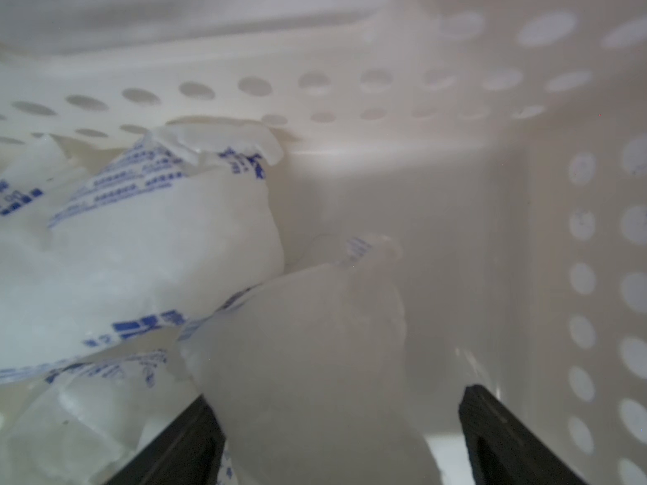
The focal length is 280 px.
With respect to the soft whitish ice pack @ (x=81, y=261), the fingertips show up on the right side of the frame.
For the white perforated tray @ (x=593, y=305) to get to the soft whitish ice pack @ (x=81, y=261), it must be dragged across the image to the left.
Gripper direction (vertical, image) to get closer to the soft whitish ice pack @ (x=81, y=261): up.
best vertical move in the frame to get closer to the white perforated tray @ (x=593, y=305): up
